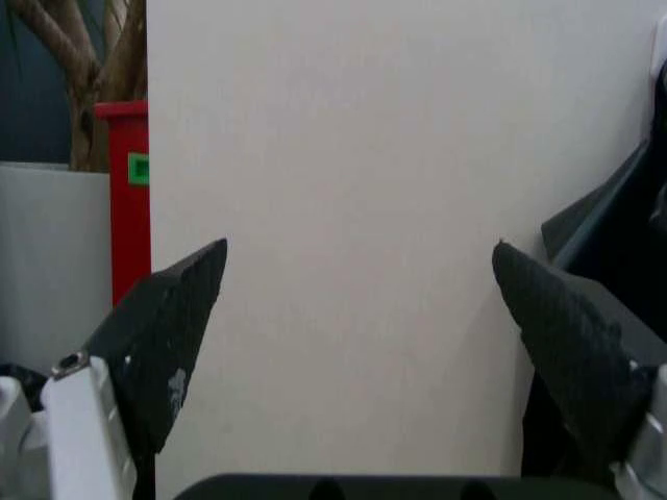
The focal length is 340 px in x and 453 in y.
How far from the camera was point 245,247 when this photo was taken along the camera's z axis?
43.2 centimetres

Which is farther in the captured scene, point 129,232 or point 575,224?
point 129,232

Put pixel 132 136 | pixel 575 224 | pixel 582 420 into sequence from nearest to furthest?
pixel 582 420 → pixel 575 224 → pixel 132 136

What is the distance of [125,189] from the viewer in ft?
1.941

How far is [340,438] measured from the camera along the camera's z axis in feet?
1.464

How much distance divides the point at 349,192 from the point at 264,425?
26.0 cm

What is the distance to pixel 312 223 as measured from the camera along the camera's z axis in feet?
1.378

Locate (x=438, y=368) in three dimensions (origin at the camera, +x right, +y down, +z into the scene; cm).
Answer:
(13.3, 10.8, 42.4)

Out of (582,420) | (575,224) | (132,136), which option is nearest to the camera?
(582,420)

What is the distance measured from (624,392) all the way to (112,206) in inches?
27.61

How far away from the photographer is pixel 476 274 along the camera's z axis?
0.407 metres

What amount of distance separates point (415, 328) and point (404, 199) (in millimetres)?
121

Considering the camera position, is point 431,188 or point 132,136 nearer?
point 431,188

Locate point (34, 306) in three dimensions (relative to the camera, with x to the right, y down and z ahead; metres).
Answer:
(-0.577, 0.077, 0.650)

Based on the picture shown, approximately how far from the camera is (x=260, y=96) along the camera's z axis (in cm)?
41.0

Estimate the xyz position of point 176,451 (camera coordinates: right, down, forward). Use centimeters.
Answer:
(-21.8, 20.9, 47.2)

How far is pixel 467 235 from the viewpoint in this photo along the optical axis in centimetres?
40.3

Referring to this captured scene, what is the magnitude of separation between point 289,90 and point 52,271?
0.573 m

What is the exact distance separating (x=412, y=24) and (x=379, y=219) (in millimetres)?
171

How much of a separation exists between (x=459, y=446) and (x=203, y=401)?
0.340 m

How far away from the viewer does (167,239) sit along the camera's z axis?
1.442ft

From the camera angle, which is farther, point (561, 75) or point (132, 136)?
point (132, 136)

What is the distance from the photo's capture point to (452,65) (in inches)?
15.13
